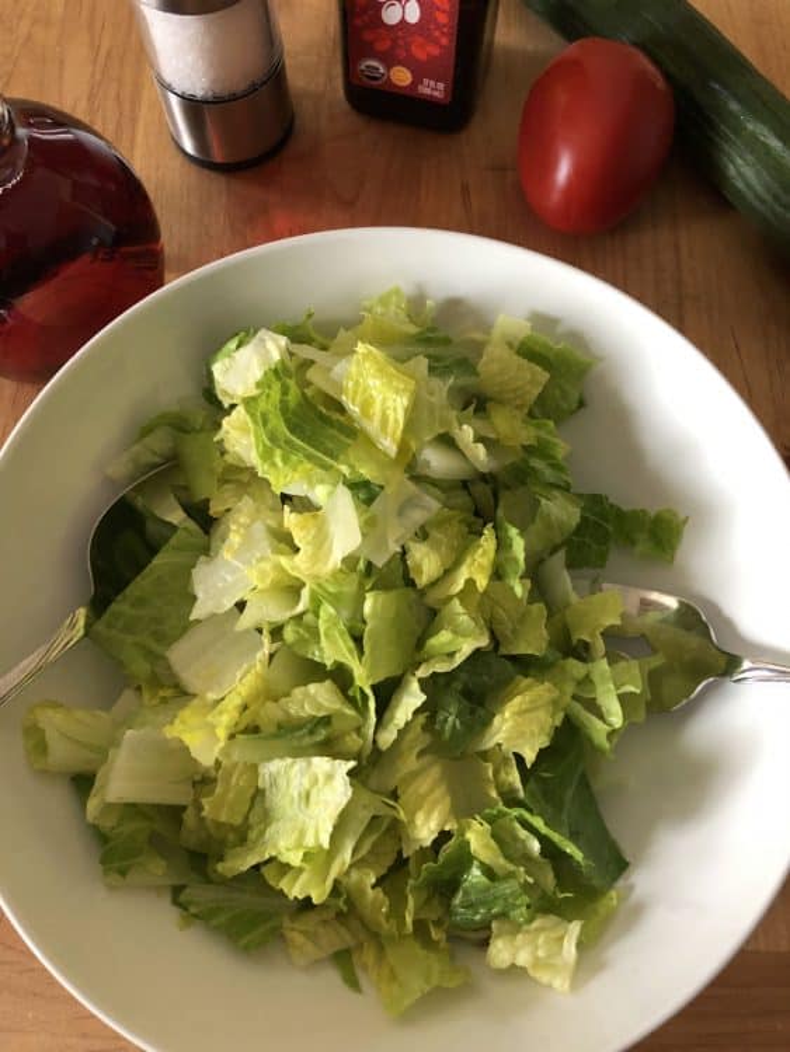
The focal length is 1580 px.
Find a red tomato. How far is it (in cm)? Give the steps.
Position in the image: (594, 135)
Opposite edges: (563, 229), (623, 44)
Size in the image = √((623 − 563)² + (229 − 44)²) = 194 px
Real size ≈ 7.3 cm
Distance from the camera = focal length × real size / size in the image = 1580 × 7.3 / 194 = 59.5 cm
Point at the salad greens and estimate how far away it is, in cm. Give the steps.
Position in the image: (366, 654)
Opposite edges: (350, 985), (395, 289)
Size in the image = √((395 − 350)² + (985 − 289)²) = 697 px
Real size ≈ 22.6 cm
Distance from the camera = focal length × real size / size in the image = 1580 × 22.6 / 697 = 51.2 cm
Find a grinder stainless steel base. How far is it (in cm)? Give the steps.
Position in the image: (232, 122)
Opposite edges: (170, 132), (292, 114)
Size in the image = √((292 − 170)² + (132 − 114)²) = 123 px
Real size ≈ 4.7 cm
Distance from the camera = focal length × real size / size in the image = 1580 × 4.7 / 123 = 60.4 cm
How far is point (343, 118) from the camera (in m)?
0.638
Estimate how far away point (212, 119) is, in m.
0.597
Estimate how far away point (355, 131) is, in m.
0.636
